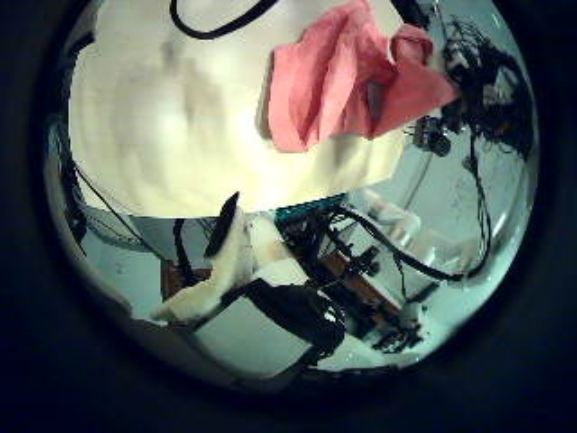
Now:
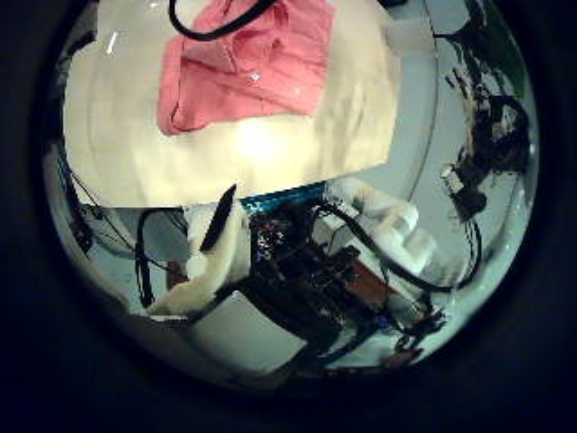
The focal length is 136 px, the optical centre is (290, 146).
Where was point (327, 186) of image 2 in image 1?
[345, 197]
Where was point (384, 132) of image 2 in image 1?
[394, 152]
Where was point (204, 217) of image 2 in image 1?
[259, 226]
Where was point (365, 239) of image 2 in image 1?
[386, 239]
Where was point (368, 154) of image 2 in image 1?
[380, 170]
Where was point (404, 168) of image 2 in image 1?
[401, 184]
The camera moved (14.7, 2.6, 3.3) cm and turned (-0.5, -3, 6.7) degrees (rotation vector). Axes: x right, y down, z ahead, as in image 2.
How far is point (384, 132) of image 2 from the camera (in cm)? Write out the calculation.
Match in image 1: (394, 152)
Lens distortion: too large to triangulate
Depth by eye ≈ 54.7 cm
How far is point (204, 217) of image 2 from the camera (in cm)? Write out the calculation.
Match in image 1: (259, 226)
Lens distortion: too large to triangulate
Depth by eye ≈ 23.2 cm
